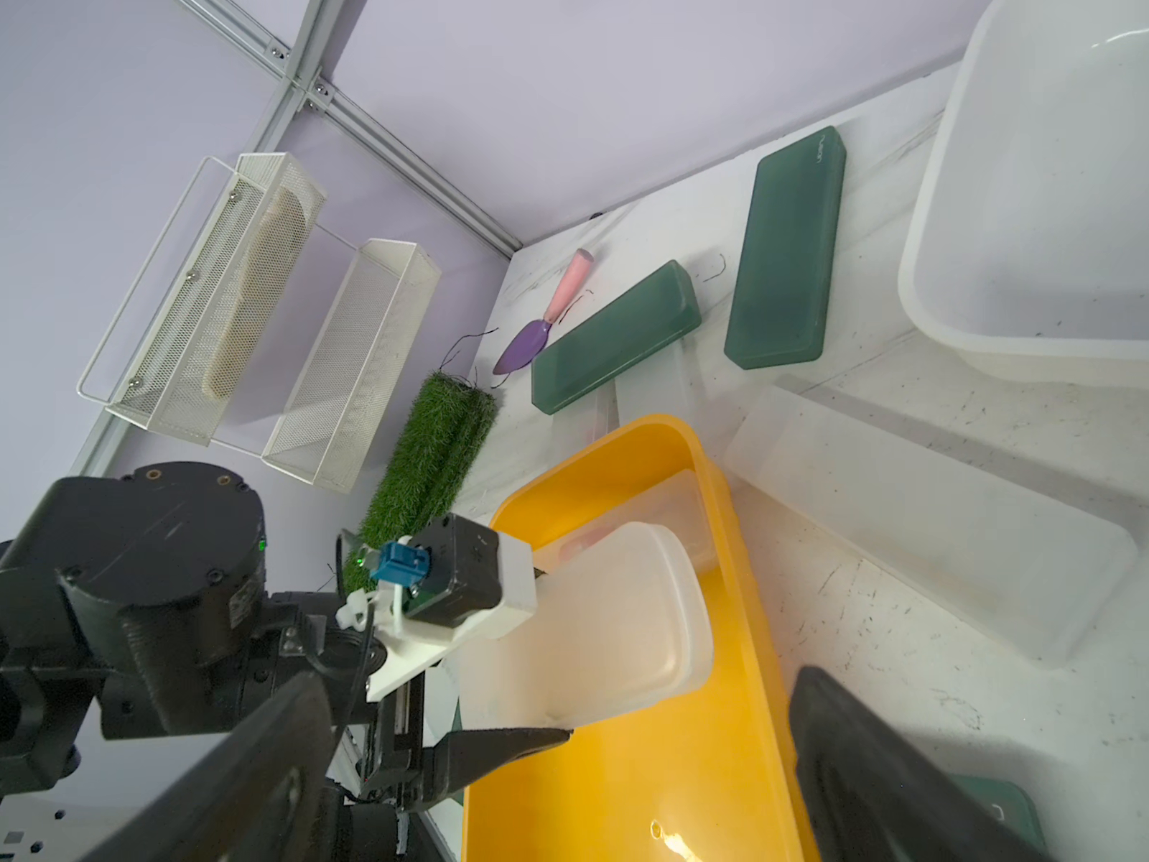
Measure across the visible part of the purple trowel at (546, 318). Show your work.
Real size ≈ 19.7 cm
Endpoints: (506, 374), (592, 256)
Apparent size = √((592 − 506)² + (374 − 256)²) = 146 px
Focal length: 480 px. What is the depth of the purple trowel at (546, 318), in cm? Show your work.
Depth = focal length × real size ÷ apparent size = 480 × 19.7 ÷ 146 = 64.8 cm
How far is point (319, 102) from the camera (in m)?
0.70
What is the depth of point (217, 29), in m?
0.63
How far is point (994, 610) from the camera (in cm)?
22.6
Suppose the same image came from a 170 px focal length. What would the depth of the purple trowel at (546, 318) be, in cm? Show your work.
Depth = focal length × real size ÷ apparent size = 170 × 19.7 ÷ 146 = 22.9 cm
